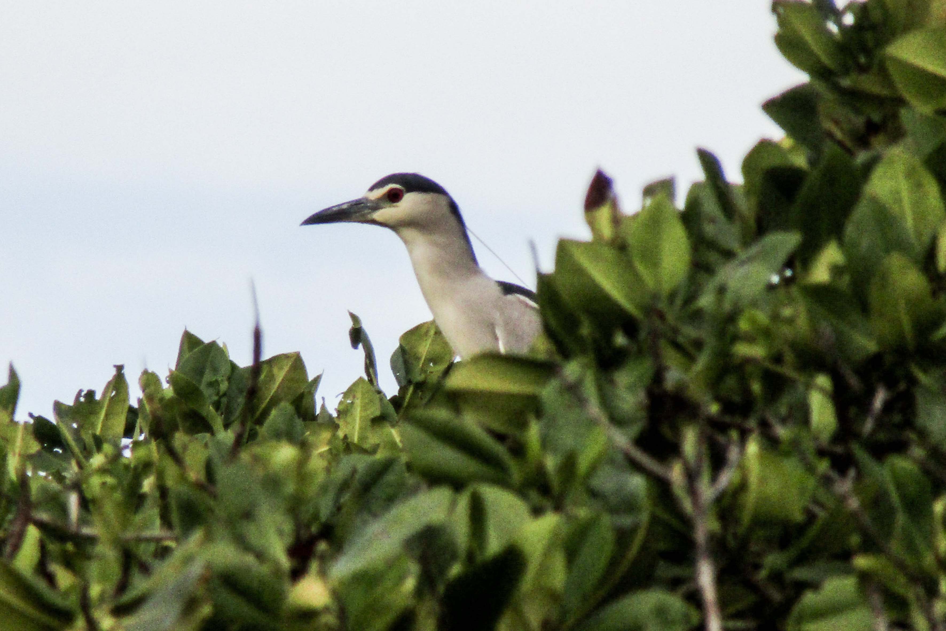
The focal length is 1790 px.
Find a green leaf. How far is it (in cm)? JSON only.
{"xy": [393, 532], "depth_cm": 135.8}
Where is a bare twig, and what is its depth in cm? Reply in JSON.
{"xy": [252, 381], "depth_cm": 138.5}
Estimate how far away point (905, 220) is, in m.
1.471
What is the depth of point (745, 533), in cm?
139.5
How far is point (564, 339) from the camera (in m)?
1.465
